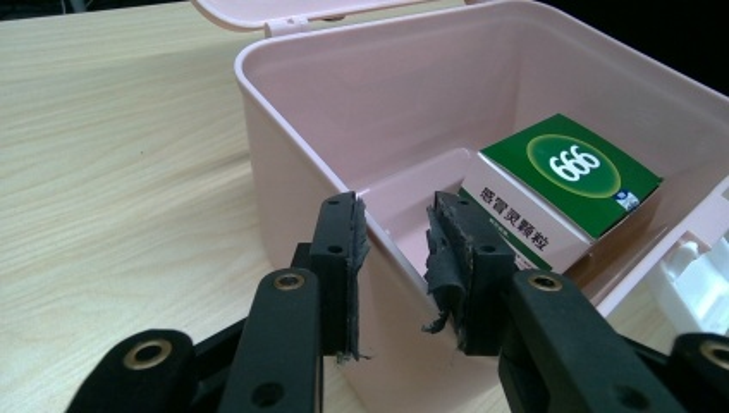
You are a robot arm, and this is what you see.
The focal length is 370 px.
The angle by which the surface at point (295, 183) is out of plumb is 1°.
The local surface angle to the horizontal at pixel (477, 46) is 82°.
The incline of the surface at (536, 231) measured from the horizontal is 88°.
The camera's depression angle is 48°.
